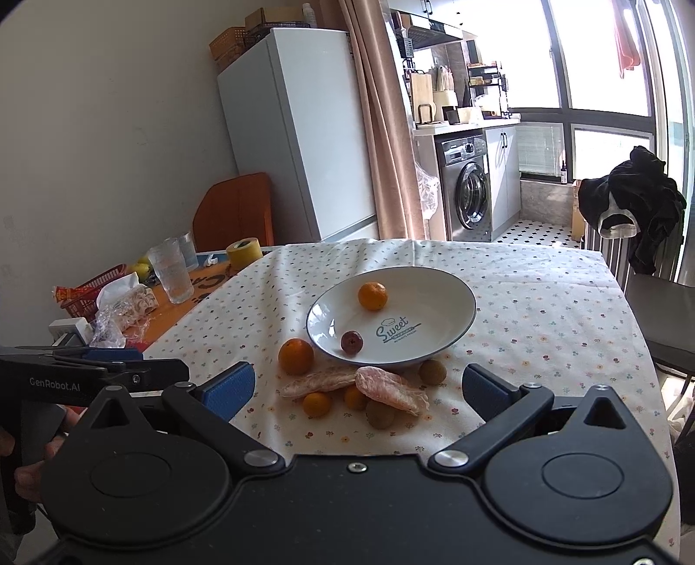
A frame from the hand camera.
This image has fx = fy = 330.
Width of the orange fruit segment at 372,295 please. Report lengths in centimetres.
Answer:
4.1
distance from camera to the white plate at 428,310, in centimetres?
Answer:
42.4
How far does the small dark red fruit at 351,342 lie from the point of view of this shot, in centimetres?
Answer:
37.5
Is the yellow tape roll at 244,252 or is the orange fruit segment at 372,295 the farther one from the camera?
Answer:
yellow tape roll
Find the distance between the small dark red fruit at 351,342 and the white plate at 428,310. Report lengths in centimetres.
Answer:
11.7
